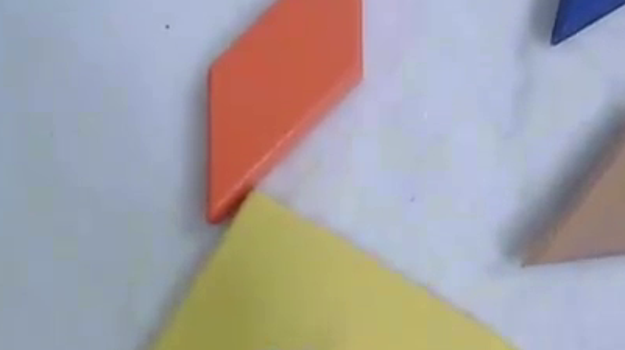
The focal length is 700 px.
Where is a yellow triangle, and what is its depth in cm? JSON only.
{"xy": [296, 322], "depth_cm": 14.7}
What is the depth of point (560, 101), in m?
0.157
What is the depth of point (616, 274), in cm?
15.4
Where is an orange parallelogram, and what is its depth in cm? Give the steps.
Location: (290, 66)
Edges: (242, 32), (326, 113)
Size in the image = sqrt((326 - 242)^2 + (113 - 32)^2) = 117 px
Real size ≈ 2.6 cm
Distance from the camera = focal length * real size / size in the image = 700 * 2.6 / 117 = 15.6 cm
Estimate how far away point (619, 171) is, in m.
0.148
